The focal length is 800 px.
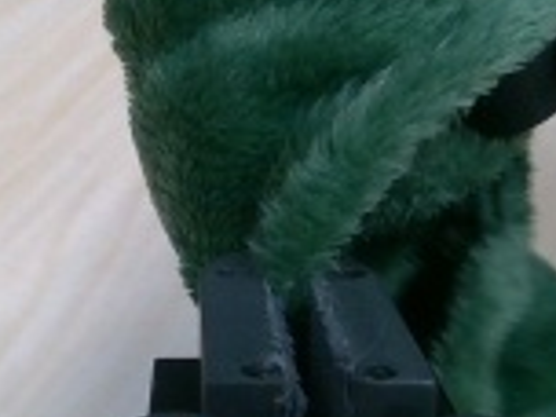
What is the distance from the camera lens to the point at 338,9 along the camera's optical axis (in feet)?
0.324

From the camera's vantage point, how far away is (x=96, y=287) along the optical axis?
0.890ft

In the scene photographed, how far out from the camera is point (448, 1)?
9.4 cm

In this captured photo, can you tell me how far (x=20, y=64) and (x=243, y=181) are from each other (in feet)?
0.969

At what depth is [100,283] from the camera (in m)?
0.272

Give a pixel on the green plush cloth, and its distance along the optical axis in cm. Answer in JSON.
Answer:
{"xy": [316, 64], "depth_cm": 9.9}

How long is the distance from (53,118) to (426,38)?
10.61 inches

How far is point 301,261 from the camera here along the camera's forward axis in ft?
0.311

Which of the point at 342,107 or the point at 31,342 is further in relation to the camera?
the point at 31,342

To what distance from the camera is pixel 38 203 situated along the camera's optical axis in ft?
0.986

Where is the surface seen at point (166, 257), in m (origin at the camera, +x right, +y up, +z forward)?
(-0.040, -0.018, 0.282)

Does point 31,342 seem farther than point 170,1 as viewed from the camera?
Yes

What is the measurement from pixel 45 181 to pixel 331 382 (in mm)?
253

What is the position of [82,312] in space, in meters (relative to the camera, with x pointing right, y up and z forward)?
(-0.066, -0.035, 0.262)

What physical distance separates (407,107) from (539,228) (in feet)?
0.737

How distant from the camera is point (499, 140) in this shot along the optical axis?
0.544ft

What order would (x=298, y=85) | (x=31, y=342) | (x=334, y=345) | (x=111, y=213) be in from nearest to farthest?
(x=334, y=345)
(x=298, y=85)
(x=31, y=342)
(x=111, y=213)

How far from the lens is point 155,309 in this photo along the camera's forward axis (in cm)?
26.5
